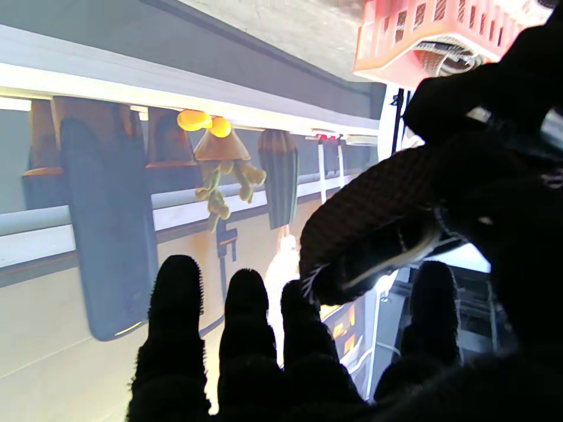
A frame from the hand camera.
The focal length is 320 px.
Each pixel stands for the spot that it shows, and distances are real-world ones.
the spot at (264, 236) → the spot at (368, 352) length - 34 inches.
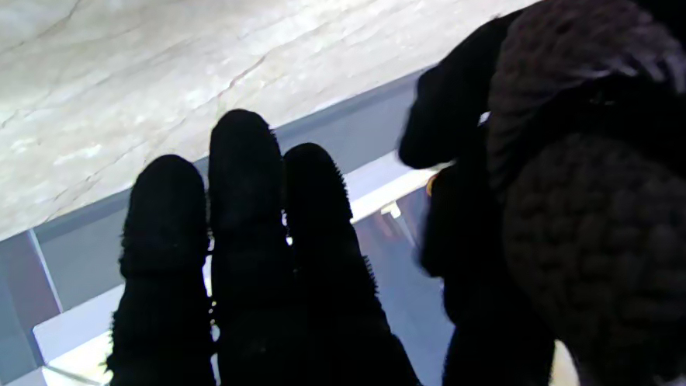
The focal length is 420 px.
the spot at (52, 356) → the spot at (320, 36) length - 13 inches.
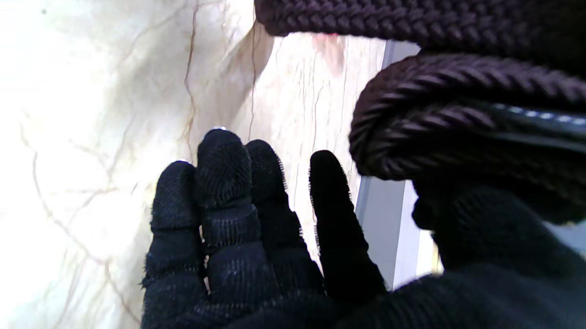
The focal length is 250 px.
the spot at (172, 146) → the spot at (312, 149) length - 8 inches.
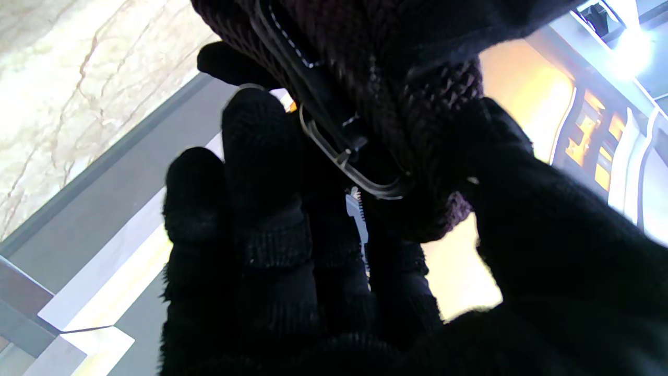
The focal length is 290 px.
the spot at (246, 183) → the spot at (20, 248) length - 16 inches.
